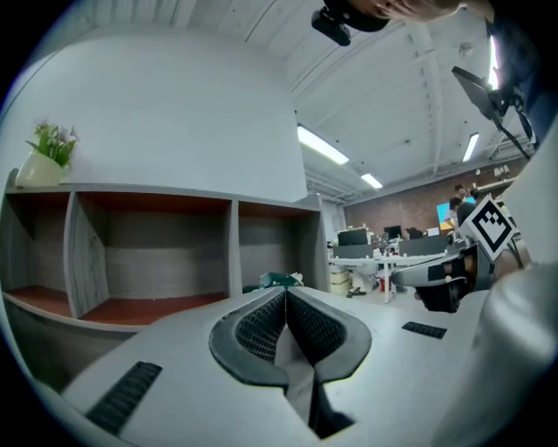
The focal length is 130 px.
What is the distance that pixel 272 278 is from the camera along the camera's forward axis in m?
0.30

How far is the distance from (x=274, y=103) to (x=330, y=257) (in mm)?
2674

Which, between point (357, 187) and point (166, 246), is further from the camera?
point (357, 187)

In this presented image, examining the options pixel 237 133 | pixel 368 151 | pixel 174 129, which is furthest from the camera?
pixel 368 151

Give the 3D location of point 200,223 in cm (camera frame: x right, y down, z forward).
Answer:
(-20.2, 0.3, 29.8)

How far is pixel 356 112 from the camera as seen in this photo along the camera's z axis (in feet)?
4.56

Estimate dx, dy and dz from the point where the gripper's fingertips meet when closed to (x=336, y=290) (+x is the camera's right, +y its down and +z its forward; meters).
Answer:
(1.149, 1.350, 2.334)

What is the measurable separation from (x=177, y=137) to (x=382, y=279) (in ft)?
10.67

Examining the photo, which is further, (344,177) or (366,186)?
(366,186)

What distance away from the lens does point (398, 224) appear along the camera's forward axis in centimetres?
335.4

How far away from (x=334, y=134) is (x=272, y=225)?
2.28m

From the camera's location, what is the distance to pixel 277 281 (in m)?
0.29

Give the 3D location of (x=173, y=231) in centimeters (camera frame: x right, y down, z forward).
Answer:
(-25.2, 2.1, 26.0)

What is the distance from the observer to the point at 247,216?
0.36 metres

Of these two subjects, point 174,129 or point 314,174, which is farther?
point 314,174

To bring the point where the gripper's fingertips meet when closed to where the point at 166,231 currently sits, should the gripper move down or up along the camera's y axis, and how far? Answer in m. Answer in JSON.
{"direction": "up", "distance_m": 0.032}

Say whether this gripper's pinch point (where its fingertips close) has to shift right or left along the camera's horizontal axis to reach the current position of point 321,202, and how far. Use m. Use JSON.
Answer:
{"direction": "right", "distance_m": 0.114}

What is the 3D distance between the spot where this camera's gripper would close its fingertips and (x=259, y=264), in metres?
0.28

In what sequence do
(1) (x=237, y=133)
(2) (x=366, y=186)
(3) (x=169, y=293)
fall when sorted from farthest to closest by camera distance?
(2) (x=366, y=186)
(1) (x=237, y=133)
(3) (x=169, y=293)

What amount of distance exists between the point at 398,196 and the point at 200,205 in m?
5.11

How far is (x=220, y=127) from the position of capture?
0.37m

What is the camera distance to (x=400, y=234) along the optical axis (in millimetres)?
3181

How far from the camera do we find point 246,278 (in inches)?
13.55

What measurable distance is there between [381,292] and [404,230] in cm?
248.9

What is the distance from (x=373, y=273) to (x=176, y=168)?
126.05 inches

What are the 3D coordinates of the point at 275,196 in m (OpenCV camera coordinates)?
(-0.021, -0.090, 0.453)

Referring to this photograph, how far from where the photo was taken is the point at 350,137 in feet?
6.25
